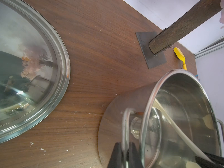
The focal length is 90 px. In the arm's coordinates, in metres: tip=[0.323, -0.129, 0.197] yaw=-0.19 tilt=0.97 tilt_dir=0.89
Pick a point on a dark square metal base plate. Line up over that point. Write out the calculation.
Dark square metal base plate: at (155, 60)
Where the gripper would land: (84, 132)
Offset right in the picture ≈ 0.258 m
Offset up in the picture ≈ 0.266 m
Picture right, in the arm's axes = (cos(yaw), sin(yaw)) = (cos(-0.19), sin(-0.19)) = (0.982, -0.189)
Picture up, in the arm's axes = (-sin(yaw), cos(yaw)) = (0.189, 0.982)
Move = offset right × picture right + offset up × picture up = 0.258 × (0.982, -0.189) + 0.266 × (0.189, 0.982) = (0.304, 0.212) m
Target = tip + move = (0.323, -0.129) + (0.304, 0.212) = (0.627, 0.083) m
Distance to move = √(0.304² + 0.212²) = 0.371 m
Lined up before moving (within 0.02 m)? 0.371 ≥ 0.02, so no
